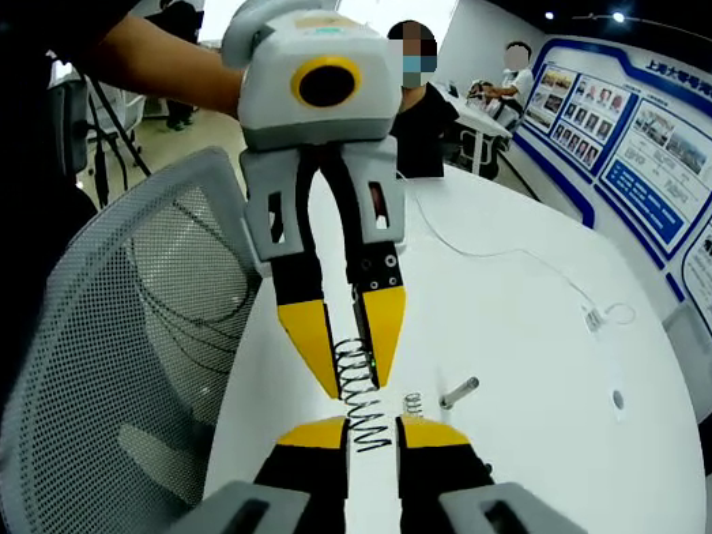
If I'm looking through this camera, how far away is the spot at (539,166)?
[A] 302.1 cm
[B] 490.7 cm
[A]
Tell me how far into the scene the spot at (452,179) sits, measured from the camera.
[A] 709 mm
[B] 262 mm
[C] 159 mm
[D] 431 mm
[A]
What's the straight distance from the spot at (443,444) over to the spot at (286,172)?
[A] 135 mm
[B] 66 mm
[A]
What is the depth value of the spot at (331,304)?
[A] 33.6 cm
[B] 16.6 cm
[A]
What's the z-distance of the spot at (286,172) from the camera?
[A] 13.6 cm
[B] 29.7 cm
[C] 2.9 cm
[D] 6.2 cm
[A]
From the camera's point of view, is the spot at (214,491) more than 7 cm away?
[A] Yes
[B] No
[A]
